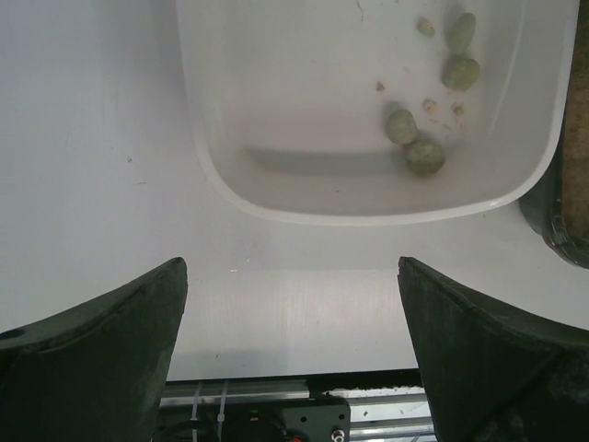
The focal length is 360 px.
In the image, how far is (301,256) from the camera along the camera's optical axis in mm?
344

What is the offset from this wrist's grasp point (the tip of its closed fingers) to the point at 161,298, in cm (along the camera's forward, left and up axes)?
(-2.9, 4.4, -0.7)

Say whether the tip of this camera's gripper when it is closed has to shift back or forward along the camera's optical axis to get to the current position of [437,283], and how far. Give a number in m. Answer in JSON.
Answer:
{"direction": "back", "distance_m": 0.040}

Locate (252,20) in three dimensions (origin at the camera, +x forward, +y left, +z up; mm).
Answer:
(301, 38, 170)

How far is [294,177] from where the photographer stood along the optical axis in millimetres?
326

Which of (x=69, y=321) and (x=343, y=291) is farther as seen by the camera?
(x=343, y=291)

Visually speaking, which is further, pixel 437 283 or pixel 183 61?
pixel 183 61

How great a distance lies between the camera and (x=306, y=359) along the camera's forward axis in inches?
14.31

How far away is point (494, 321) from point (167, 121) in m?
0.297

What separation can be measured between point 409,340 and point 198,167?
274 millimetres

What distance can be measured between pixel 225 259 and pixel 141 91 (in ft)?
0.533

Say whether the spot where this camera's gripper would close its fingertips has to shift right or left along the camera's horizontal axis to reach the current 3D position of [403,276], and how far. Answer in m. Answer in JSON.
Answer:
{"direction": "right", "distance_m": 0.044}

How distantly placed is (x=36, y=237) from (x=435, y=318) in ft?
1.111

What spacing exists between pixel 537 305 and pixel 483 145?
19.3 centimetres

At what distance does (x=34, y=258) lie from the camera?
1.030 ft

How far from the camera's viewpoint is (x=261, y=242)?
13.25 inches

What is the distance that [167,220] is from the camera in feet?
1.057

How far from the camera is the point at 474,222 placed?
361 mm

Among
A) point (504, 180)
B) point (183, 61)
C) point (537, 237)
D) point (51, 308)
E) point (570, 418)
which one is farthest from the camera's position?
point (537, 237)

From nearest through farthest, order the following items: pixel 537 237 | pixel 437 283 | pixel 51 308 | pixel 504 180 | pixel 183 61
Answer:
pixel 437 283, pixel 183 61, pixel 504 180, pixel 51 308, pixel 537 237

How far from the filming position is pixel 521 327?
75 mm

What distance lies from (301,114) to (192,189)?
0.118 m

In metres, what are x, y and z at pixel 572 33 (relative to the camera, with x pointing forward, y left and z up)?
(0.258, -0.201, 0.137)

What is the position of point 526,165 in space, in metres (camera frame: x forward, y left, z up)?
(0.282, -0.183, 0.045)

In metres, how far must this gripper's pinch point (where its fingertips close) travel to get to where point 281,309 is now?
0.213

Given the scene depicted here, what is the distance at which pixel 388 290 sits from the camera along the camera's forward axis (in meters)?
0.362

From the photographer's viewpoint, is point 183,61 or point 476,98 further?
point 476,98
